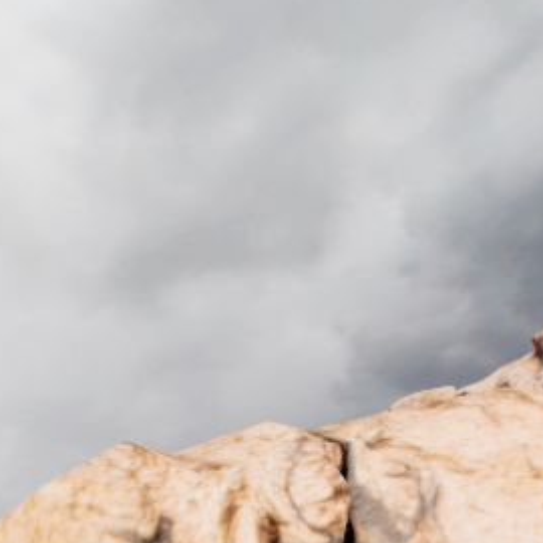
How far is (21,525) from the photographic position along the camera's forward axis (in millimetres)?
8826

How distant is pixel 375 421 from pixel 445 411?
182 cm

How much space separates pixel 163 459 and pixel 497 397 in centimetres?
892

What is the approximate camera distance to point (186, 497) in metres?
8.66

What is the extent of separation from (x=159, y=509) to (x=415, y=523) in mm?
4548

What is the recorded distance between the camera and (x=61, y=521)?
27.9ft

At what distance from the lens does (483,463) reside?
38.8ft

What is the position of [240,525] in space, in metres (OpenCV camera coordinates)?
(-0.43, 3.44, 8.30)

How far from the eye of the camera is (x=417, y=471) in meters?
11.6

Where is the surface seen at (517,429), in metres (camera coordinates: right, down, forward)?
(5.47, 3.51, 13.29)

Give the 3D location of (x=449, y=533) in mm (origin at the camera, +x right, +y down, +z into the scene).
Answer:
(3044, 4525, 10126)

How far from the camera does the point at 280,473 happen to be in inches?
401

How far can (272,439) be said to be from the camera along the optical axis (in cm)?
1131

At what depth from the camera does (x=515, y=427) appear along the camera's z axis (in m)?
13.4

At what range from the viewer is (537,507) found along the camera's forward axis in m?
10.6

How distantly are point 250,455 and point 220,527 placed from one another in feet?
6.52
